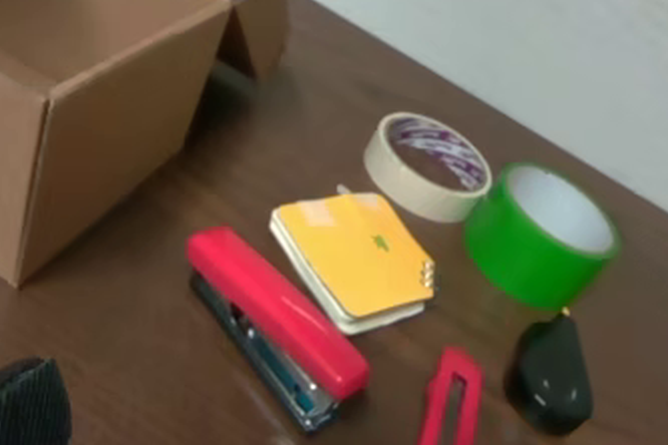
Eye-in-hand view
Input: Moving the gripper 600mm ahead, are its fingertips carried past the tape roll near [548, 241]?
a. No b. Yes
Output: b
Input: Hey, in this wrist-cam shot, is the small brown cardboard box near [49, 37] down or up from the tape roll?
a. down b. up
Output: b
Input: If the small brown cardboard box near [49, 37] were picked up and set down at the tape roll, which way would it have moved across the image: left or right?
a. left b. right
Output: b
